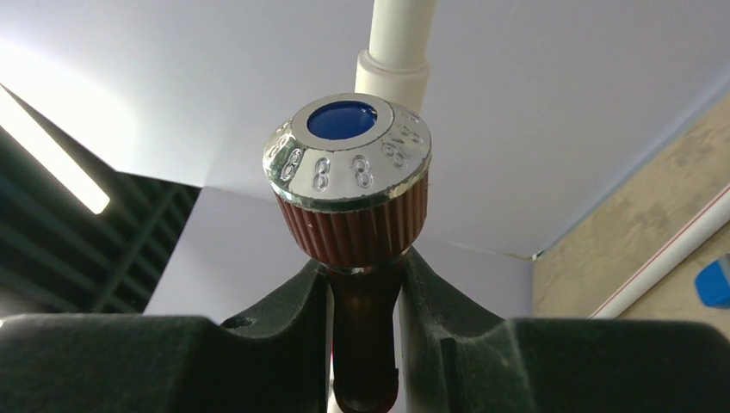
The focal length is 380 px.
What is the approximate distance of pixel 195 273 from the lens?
911mm

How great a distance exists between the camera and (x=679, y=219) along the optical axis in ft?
1.567

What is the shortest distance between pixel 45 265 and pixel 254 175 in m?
1.633

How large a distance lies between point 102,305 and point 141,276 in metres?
0.316

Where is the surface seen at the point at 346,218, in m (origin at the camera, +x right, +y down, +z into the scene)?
(-0.006, 0.001, 0.081)

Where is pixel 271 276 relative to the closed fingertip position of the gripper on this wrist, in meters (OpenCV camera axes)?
(-0.245, 0.141, 0.767)

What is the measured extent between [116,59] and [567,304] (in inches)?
37.40

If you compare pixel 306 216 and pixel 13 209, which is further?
pixel 13 209

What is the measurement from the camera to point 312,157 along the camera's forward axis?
0.083 meters

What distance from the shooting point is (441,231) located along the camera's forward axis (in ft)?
3.144

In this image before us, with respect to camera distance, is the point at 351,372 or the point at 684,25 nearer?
the point at 351,372

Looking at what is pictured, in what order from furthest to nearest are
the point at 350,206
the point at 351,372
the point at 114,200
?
the point at 114,200
the point at 351,372
the point at 350,206

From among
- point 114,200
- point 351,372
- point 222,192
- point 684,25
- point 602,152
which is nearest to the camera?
point 351,372

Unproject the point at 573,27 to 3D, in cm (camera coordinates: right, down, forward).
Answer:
(24.9, -23.0, 45.7)

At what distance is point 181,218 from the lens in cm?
283.3

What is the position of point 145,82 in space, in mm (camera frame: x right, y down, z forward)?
(-424, -244, 691)

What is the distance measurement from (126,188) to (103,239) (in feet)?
1.100

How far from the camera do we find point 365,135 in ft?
0.283

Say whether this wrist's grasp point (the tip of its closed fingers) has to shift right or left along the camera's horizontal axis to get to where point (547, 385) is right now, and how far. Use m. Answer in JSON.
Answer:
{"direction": "right", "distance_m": 0.017}

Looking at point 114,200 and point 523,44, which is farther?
point 114,200

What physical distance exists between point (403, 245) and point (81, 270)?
2.499 metres

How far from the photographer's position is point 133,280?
239.1 cm

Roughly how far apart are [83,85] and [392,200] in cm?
90.8

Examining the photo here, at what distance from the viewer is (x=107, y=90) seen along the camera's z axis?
73.3 centimetres

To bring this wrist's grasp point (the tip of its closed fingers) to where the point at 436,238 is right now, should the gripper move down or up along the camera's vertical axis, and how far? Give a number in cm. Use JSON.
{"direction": "down", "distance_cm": 5.4}

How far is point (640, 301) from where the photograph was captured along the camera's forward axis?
52.0 cm

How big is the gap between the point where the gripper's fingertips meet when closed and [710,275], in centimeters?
43.5
